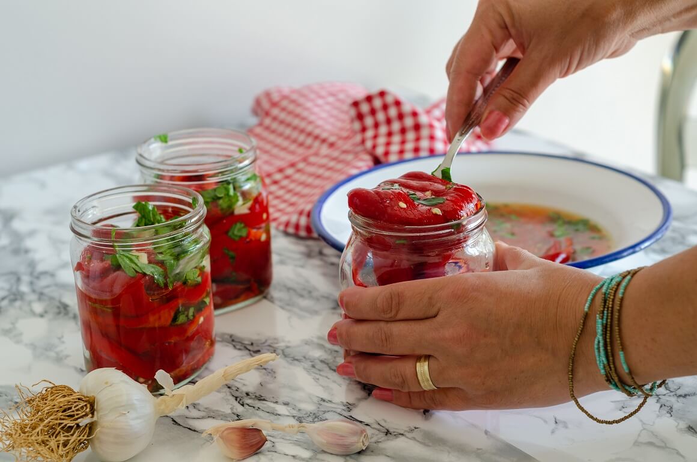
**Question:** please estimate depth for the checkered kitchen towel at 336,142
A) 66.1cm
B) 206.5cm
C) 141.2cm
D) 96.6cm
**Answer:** D

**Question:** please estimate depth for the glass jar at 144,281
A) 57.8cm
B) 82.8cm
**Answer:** A

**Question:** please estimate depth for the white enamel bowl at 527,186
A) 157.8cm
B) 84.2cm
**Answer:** B

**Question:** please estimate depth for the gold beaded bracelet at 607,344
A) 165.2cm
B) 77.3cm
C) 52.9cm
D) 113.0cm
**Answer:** C

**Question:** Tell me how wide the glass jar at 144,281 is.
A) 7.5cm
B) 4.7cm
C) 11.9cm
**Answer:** A

